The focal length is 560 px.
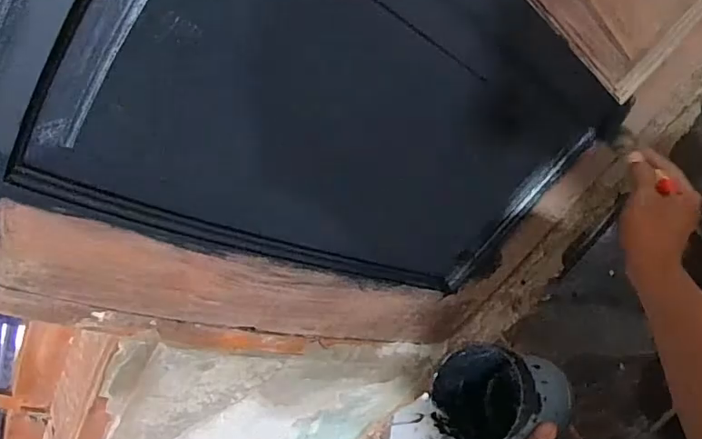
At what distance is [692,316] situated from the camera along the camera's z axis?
414mm

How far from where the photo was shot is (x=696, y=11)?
0.54 meters

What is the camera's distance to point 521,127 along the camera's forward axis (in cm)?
57.0

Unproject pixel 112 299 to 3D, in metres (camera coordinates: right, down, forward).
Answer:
(-0.226, 0.073, 0.481)

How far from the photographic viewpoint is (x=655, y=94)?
2.102ft

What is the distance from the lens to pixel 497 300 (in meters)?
0.78

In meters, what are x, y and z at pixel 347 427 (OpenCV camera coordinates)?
(-0.023, 0.335, 0.877)

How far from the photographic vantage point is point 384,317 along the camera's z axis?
70.6 cm

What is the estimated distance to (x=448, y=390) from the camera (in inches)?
17.72

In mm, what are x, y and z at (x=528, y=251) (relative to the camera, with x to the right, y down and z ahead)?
(241, 44, 737)

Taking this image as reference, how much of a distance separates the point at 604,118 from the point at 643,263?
0.21 meters

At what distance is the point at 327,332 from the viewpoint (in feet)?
2.18

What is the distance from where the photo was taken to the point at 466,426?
17.62 inches
